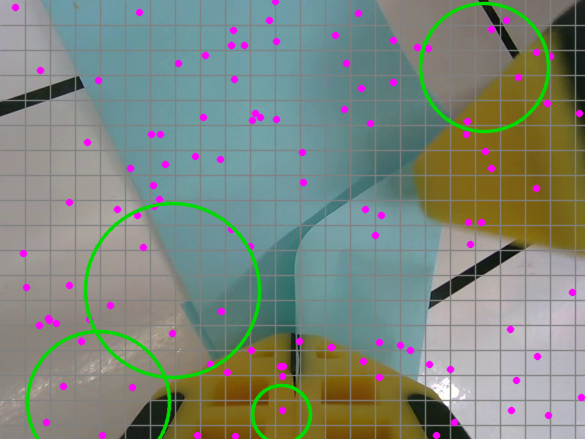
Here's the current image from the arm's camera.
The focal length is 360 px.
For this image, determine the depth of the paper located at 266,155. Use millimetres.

approximately 106 millimeters

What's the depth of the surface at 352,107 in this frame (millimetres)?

approximately 114 millimeters

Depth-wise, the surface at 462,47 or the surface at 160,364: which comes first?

the surface at 160,364

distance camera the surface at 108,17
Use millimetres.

approximately 105 millimeters

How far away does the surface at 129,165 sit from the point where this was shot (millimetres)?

approximately 99 millimeters

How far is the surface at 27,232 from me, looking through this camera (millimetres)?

approximately 92 millimeters

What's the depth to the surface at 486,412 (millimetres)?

approximately 104 millimeters

